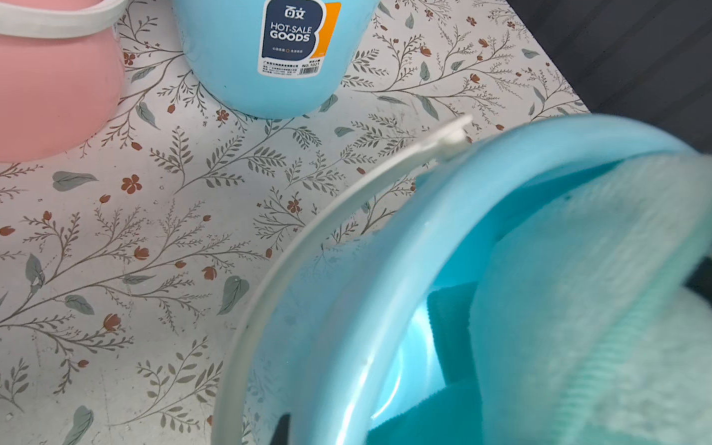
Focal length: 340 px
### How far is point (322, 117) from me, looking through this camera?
approx. 36.9 centimetres

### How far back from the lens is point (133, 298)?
approx. 23.5 centimetres

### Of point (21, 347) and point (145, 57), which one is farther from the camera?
point (145, 57)

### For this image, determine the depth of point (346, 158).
approx. 35.8 centimetres

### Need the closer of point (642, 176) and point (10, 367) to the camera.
point (642, 176)

